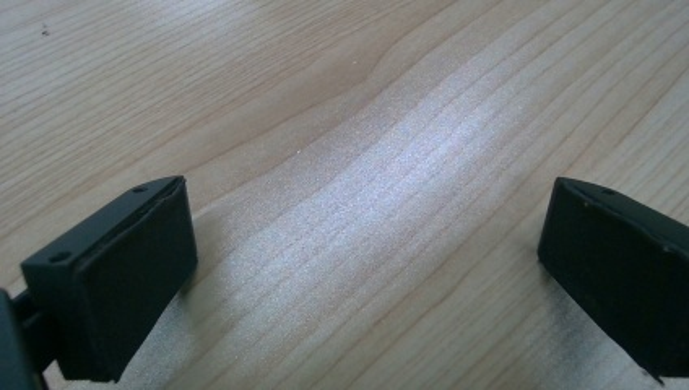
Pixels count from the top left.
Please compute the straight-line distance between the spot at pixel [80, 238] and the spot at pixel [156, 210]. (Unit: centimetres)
1.4 centimetres
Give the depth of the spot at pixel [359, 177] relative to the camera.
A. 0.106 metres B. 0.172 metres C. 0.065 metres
A.
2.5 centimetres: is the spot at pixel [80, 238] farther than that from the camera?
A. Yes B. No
A.
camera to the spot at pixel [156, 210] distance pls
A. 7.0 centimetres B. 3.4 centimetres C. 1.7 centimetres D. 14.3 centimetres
A.
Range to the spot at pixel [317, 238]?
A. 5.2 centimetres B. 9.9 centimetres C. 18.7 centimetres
B.
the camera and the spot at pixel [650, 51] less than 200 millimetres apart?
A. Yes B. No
A.
